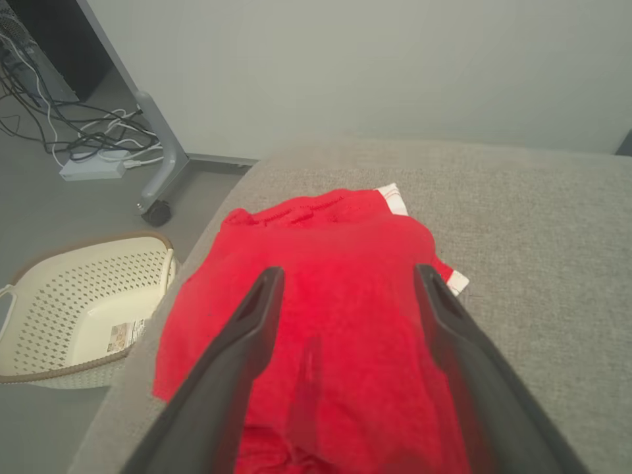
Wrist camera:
Q1. What's the distance from my viewpoint to the grey wheeled frame leg at (171, 163)? Measure in centimetres. Number only.
A1. 87.2

Q2. Give the 3D distance separating the grey wheeled frame leg at (171, 163) and pixel (47, 193). Measure in centimetres. Number only.
A2. 45.4

Q3. At what distance from the camera does pixel (577, 362) appear? Measure in centimetres. Number only.
A3. 14.9

